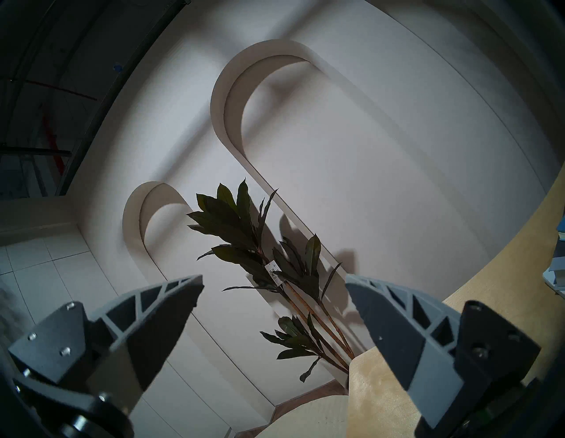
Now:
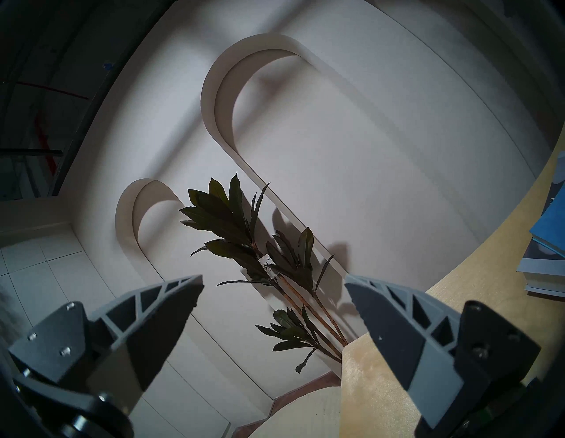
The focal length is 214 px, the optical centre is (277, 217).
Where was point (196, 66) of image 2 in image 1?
[207, 71]
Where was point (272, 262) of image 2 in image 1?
[278, 269]
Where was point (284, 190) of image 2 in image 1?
[291, 197]
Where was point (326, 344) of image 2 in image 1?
[330, 352]
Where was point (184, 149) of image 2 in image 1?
[192, 153]
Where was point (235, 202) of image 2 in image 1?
[242, 208]
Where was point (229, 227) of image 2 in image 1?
[236, 232]
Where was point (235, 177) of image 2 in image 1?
[243, 182]
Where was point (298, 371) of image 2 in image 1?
[303, 380]
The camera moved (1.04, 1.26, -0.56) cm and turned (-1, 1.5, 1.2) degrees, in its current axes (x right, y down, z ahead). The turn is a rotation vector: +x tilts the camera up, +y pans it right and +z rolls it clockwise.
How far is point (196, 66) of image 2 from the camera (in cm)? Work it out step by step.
Same point in image 1: (207, 71)
Lens distortion: too large to triangulate
Depth ~ 134.1 cm
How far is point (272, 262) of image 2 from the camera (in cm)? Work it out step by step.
Same point in image 1: (278, 269)
Lens distortion: small
With the camera's turn undone = (278, 269) rotated by (1, -1.5, -1.2) degrees = (273, 265)
Parallax in y = 265 - 262 = 3 px, too small to triangulate
Depth ~ 115.8 cm
